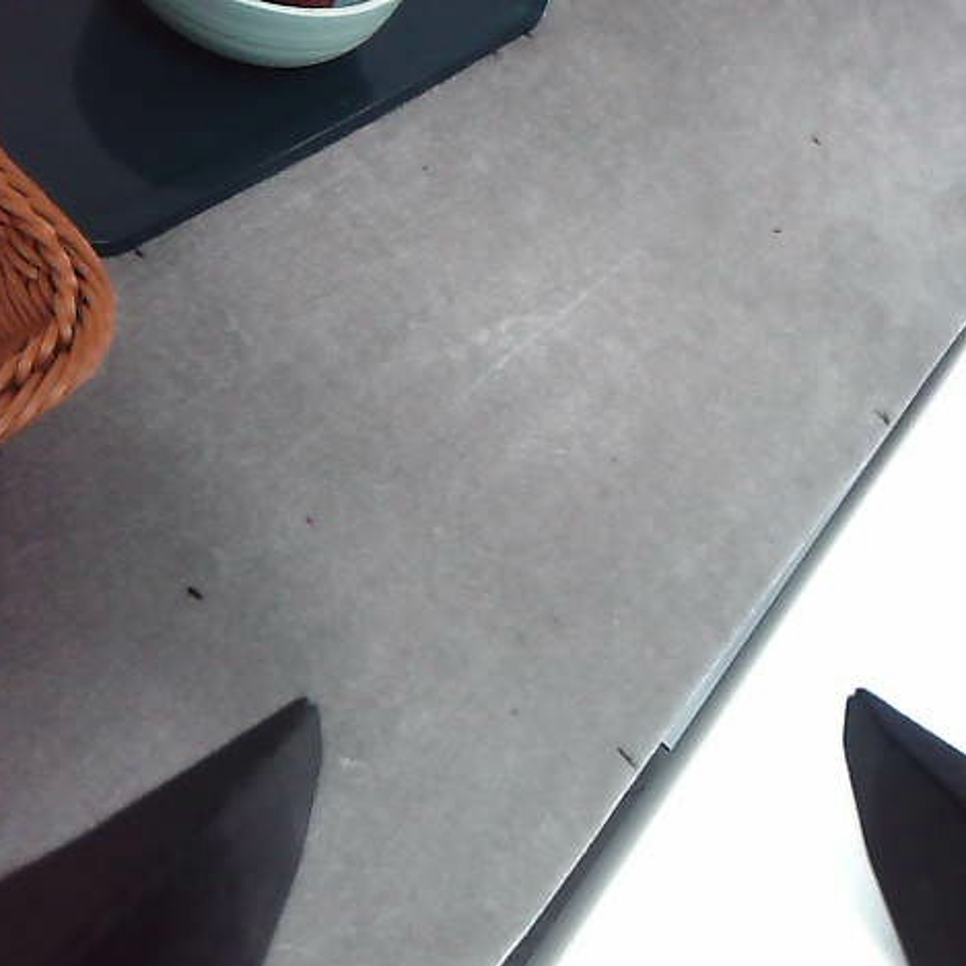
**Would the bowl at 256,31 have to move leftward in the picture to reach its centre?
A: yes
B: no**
B

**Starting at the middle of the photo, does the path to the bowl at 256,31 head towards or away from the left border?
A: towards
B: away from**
A

